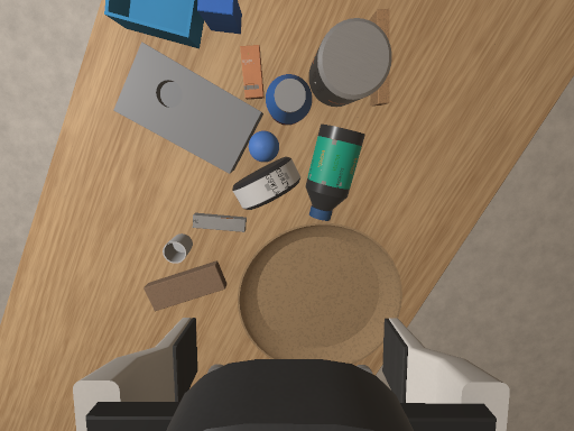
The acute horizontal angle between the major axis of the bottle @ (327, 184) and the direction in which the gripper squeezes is 77°.
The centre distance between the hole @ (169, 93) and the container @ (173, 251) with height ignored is 20.3 centimeters.
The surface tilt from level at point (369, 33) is 1°.
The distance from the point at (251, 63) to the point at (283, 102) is 12.8 centimeters.
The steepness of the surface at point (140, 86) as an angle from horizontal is 0°.
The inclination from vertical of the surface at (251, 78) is 90°.
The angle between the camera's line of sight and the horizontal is 75°.
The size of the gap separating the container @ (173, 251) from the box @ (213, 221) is 1.9 centimeters.
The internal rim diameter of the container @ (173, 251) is 2.8 centimeters.
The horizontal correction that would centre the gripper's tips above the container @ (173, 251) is 16.8 centimeters.
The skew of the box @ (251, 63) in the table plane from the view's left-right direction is 86°.
